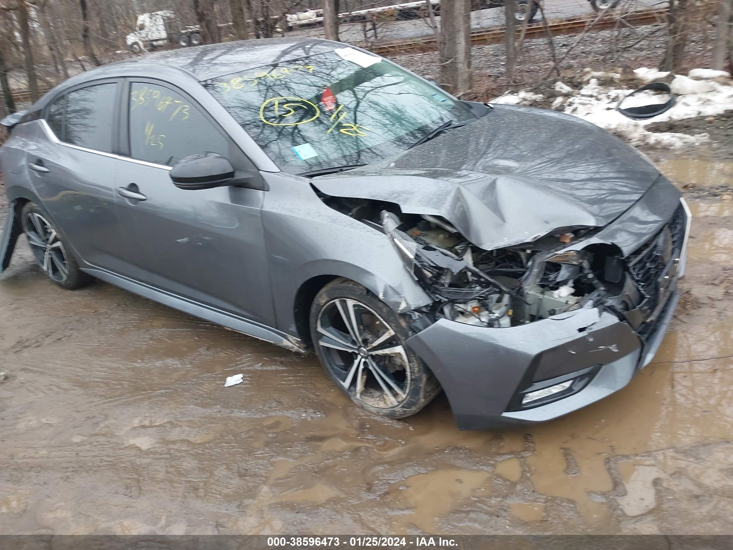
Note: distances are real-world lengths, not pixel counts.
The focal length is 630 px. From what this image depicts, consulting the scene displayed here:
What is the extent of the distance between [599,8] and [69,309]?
25.9ft

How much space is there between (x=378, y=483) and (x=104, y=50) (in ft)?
37.8

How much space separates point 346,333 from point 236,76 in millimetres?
1717

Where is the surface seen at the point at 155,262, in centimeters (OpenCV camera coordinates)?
(-136, -8, 405)

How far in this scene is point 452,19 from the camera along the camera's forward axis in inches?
324

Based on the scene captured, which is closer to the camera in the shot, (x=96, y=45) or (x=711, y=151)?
(x=711, y=151)

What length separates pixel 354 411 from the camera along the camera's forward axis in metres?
3.38

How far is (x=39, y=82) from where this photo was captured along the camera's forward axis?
35.2 feet

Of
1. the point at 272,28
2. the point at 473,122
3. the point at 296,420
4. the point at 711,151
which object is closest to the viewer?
the point at 296,420

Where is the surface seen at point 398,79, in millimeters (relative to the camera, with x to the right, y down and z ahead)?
(216, -1329, 4273)

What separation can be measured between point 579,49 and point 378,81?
18.8 feet

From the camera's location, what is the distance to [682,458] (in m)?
2.74

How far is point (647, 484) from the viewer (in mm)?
2635

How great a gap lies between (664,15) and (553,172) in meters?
5.81

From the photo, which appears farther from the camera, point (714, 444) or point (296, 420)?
point (296, 420)

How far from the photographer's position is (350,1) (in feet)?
32.9

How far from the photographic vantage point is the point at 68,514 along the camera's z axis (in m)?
2.98

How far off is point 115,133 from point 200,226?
111cm

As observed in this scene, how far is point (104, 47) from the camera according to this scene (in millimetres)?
11773

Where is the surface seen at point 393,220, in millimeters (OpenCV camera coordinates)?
(131, -261, 2992)

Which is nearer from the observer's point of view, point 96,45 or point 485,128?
point 485,128

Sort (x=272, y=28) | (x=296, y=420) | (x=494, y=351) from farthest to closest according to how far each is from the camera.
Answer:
(x=272, y=28), (x=296, y=420), (x=494, y=351)

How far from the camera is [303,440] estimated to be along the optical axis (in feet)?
10.6
